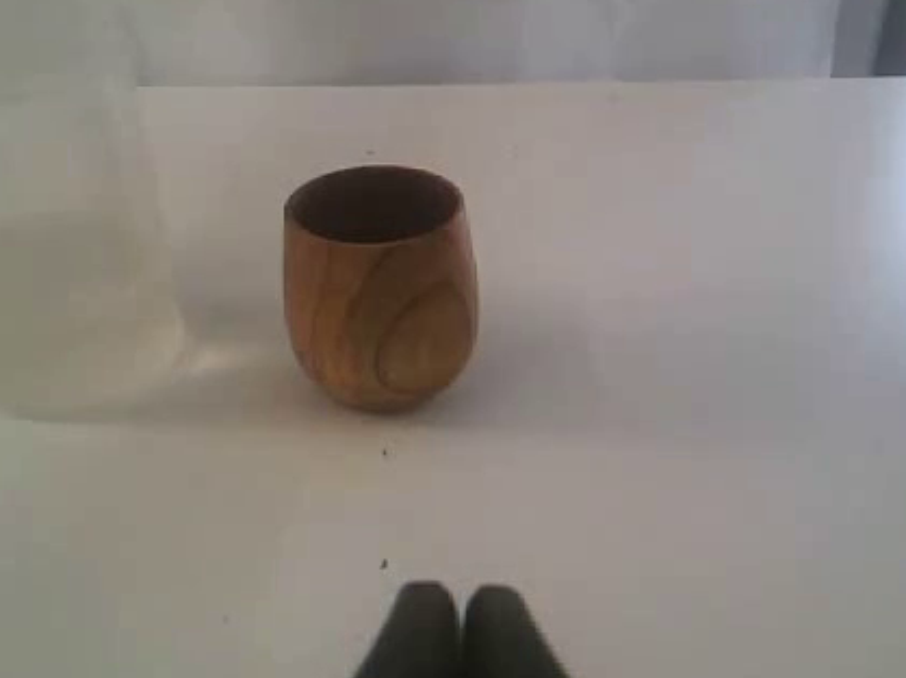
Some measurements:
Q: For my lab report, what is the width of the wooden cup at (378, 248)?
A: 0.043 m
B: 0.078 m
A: B
